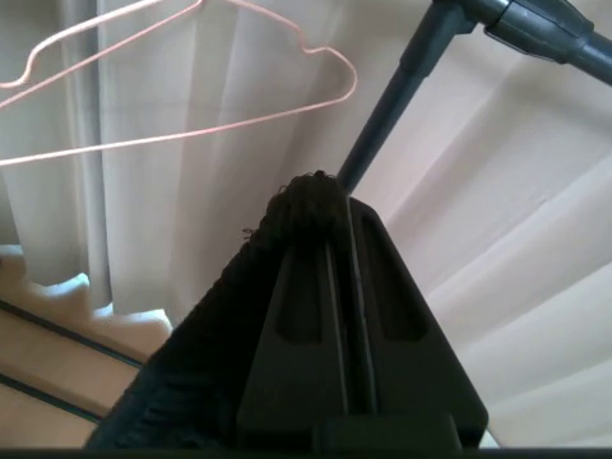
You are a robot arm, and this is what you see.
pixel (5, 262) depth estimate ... 112.3 cm
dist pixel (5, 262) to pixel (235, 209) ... 76.1 cm
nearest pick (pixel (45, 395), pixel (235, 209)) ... pixel (235, 209)
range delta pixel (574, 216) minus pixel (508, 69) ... 7.6 cm
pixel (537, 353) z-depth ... 74.9 cm
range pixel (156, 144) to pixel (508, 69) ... 56.0 cm
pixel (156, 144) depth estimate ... 73.2 cm
